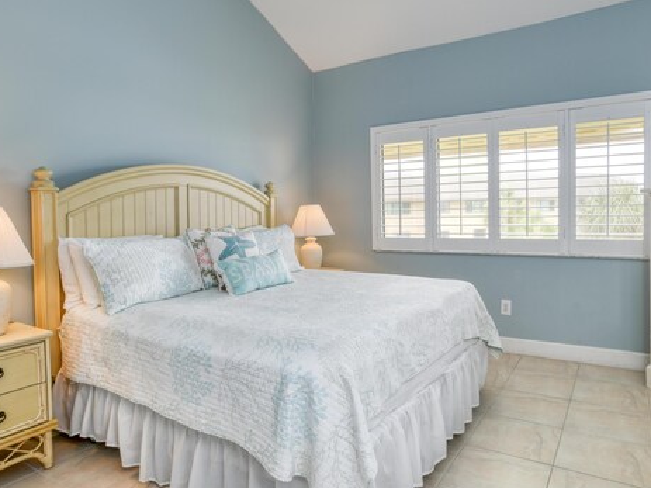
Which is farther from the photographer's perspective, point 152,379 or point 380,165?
point 380,165

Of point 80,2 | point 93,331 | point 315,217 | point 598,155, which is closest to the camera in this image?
point 93,331

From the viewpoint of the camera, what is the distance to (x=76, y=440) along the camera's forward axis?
2478 millimetres

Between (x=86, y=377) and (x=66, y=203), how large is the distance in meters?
0.95

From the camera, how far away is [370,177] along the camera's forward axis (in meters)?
4.34

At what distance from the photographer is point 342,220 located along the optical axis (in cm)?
457

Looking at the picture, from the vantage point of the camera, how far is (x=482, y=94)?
3.72 meters

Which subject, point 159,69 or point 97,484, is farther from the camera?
point 159,69

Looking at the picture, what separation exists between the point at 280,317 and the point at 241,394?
1.53 ft

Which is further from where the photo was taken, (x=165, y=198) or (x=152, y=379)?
(x=165, y=198)

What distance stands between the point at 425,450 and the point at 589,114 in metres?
2.63

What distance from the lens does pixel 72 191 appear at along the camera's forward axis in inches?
103

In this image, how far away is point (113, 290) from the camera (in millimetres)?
2319

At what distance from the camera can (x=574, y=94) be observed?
334 centimetres

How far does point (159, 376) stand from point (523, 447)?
175 cm

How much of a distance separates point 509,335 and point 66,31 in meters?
3.70

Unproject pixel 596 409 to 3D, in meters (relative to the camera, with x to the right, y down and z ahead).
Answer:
(1.57, 0.96, 2.68)

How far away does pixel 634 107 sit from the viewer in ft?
10.2

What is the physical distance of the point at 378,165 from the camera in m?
4.28

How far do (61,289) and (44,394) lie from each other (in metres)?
0.61

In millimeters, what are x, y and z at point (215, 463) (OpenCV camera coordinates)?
(-419, 839, 1825)

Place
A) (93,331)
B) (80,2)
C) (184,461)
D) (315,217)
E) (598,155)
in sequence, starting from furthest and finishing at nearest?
1. (315,217)
2. (598,155)
3. (80,2)
4. (93,331)
5. (184,461)

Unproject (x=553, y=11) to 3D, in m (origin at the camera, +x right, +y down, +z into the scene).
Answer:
(1.67, -1.70, 3.33)
